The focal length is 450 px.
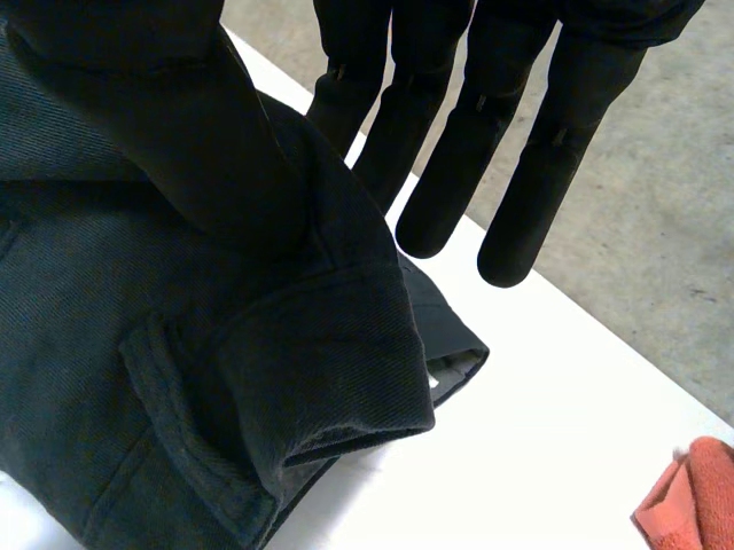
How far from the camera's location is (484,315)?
0.436 metres

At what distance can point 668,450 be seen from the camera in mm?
401

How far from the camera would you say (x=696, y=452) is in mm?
369

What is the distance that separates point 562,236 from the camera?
0.625 meters

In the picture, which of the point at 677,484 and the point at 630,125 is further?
the point at 630,125

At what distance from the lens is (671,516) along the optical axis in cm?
28.7

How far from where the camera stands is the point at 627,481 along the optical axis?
0.335m

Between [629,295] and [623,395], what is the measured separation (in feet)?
0.654

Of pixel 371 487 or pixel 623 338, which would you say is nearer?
pixel 371 487

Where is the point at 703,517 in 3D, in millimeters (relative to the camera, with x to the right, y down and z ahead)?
(229, 166, 302)

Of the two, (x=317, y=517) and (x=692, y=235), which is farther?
(x=692, y=235)

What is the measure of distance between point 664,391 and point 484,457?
0.359 metres

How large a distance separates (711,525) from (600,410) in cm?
11.6

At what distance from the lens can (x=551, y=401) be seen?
1.216ft

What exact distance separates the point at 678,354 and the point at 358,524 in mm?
560

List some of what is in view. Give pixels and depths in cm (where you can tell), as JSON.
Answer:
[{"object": "orange cloth", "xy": [699, 494], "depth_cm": 32.3}, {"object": "shorts", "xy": [139, 379]}]

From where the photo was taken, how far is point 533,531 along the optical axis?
0.833ft

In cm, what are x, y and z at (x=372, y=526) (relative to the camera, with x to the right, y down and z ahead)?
(0.4, 11.9, 20.9)
